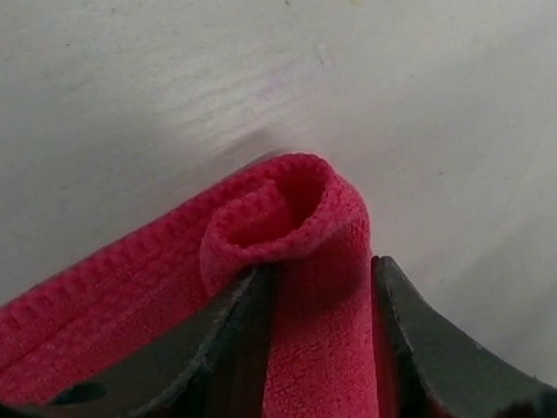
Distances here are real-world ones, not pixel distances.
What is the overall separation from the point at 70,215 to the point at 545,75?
6.41 inches

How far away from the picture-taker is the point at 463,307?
221mm

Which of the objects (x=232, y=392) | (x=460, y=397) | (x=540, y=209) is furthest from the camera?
(x=540, y=209)

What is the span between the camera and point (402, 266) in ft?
0.650

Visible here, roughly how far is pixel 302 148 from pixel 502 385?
103 millimetres

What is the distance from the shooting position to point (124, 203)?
14.6 cm

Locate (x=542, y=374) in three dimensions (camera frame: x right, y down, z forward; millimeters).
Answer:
(121, 76, 265)

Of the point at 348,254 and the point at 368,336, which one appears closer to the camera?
the point at 348,254

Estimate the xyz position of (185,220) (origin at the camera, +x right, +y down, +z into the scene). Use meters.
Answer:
(-0.023, 0.003, 0.152)

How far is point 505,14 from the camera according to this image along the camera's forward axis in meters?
0.184

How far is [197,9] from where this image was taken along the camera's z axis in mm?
138

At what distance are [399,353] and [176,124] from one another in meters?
0.083

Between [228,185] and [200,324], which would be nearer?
[200,324]

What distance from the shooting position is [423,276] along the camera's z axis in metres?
0.205

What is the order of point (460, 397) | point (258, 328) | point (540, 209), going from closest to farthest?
1. point (460, 397)
2. point (258, 328)
3. point (540, 209)

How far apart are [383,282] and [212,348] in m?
0.042

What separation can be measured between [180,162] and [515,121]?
0.121 m

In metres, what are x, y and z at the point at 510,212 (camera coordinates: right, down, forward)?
(0.088, 0.002, 0.217)

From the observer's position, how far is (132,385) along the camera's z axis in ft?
0.256

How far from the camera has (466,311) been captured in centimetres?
22.3

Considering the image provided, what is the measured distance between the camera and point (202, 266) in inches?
6.04

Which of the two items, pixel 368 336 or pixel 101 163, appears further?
pixel 368 336
